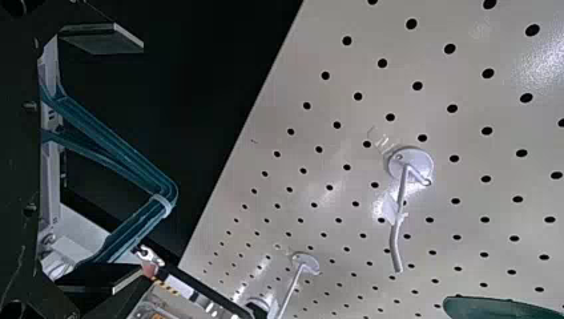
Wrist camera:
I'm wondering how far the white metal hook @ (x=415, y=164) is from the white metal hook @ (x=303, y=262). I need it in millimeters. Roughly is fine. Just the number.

180

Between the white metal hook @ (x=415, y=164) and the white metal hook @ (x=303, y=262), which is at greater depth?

white metal hook @ (x=303, y=262)

